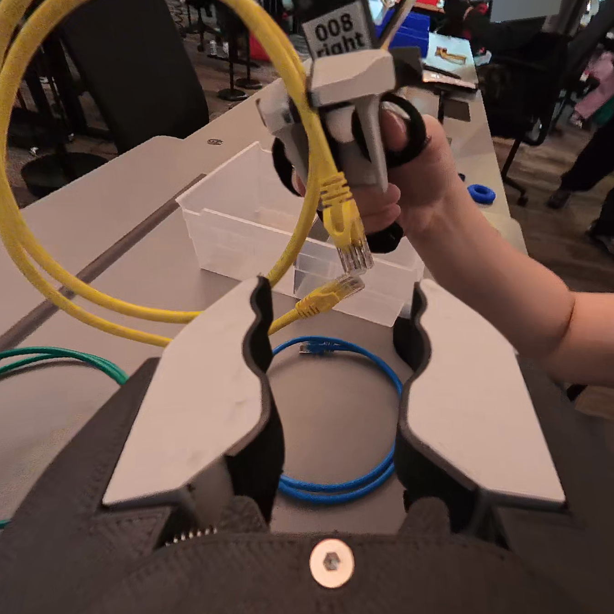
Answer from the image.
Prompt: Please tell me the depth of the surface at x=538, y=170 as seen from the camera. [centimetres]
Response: Depth: 274.3 centimetres.

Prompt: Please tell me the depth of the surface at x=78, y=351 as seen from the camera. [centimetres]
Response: Depth: 37.8 centimetres.

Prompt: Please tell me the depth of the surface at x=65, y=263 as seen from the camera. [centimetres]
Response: Depth: 49.3 centimetres.

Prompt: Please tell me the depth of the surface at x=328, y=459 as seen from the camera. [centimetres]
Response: Depth: 33.2 centimetres.

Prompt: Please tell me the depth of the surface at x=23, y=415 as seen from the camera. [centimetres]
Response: Depth: 34.7 centimetres.

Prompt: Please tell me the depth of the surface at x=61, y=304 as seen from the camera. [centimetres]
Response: Depth: 18.6 centimetres.

